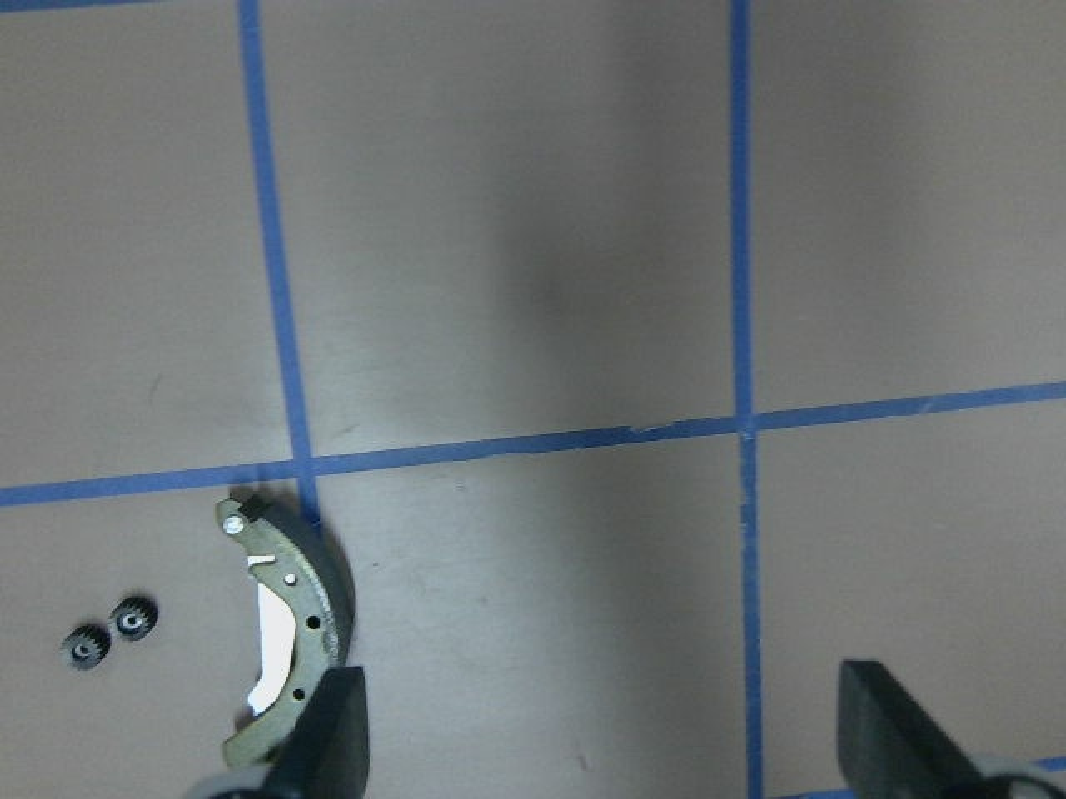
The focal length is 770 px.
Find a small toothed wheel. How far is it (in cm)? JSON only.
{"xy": [87, 645], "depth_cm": 41.1}
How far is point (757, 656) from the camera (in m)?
0.451
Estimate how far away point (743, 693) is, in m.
0.455
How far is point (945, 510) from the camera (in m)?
0.443
